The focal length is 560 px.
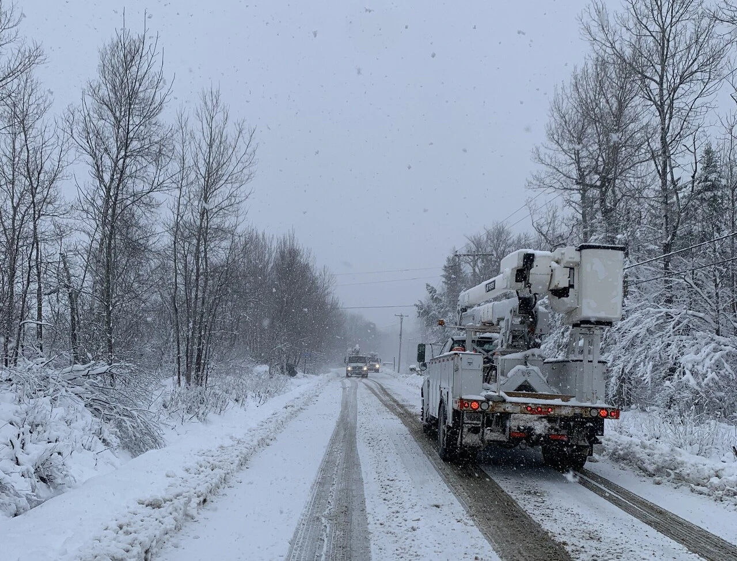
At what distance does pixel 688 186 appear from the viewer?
1708 cm

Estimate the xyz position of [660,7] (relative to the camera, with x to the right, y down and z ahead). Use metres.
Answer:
(9.31, -8.70, 17.95)

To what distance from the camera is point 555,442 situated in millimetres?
8078

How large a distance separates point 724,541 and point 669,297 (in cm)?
1213

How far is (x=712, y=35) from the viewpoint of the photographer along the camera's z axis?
55.7 feet

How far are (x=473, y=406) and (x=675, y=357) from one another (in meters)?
9.69

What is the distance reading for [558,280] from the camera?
835 centimetres

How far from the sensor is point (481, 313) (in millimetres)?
11383

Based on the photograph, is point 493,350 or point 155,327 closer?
point 493,350

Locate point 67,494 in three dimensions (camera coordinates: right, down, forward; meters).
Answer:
(-2.90, 2.06, 5.43)

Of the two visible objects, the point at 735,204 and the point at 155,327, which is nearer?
the point at 735,204

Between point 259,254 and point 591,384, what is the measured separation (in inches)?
1278

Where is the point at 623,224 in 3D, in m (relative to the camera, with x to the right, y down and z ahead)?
(8.29, -1.81, 18.28)

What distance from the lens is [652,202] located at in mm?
17719

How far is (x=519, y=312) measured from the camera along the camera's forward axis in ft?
31.6

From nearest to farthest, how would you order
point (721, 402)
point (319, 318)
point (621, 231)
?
1. point (721, 402)
2. point (621, 231)
3. point (319, 318)

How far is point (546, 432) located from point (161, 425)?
6410mm

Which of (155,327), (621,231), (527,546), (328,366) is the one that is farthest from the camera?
(328,366)

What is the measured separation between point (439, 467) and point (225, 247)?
43.0ft

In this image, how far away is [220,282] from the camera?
1897cm

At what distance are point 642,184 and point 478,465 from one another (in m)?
14.0

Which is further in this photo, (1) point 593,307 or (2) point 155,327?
(2) point 155,327

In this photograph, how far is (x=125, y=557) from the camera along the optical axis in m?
4.29
